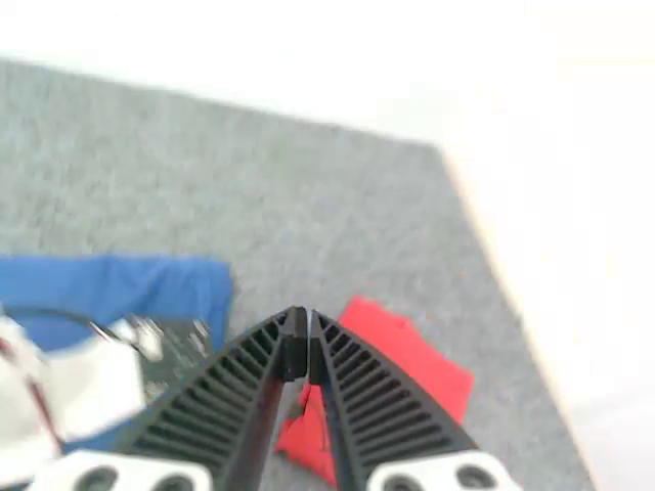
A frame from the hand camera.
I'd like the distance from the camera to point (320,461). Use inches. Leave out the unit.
13.7

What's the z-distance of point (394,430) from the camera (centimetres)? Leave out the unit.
8.8

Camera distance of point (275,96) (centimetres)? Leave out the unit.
55.0

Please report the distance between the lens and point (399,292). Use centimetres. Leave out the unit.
50.2

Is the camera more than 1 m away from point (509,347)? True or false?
False.

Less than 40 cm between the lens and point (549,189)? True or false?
False.

